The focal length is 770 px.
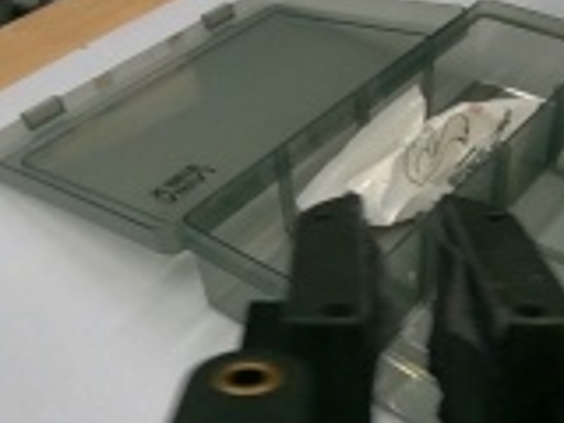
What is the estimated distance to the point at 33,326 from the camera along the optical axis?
0.281 meters

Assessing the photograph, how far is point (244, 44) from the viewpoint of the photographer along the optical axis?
1.397 feet

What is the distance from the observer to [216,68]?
405 mm

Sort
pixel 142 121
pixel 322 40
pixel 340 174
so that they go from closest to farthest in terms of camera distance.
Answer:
pixel 340 174 < pixel 142 121 < pixel 322 40

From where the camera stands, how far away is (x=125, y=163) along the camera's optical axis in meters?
0.346

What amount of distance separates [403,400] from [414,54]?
157 millimetres

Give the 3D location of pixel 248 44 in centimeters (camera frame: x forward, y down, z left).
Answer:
(42.6, -8.9, 1.7)

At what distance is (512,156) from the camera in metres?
0.285

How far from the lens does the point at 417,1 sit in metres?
0.450

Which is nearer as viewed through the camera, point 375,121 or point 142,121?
point 375,121

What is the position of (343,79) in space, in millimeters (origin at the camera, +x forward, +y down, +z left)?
(391, -65, -32)

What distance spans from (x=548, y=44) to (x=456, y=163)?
89mm

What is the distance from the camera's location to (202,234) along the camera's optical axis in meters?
0.252

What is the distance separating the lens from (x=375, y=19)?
43.9 centimetres

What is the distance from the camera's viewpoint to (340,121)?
30.4cm

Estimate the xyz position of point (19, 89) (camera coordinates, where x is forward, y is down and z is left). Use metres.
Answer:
(0.411, -0.061, 0.133)

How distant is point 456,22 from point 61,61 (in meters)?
0.212

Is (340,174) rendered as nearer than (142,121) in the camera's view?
Yes

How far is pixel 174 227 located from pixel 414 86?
129 millimetres

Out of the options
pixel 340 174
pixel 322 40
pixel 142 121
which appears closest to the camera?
pixel 340 174

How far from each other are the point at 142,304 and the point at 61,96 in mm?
142

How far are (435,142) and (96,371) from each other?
15.3 centimetres
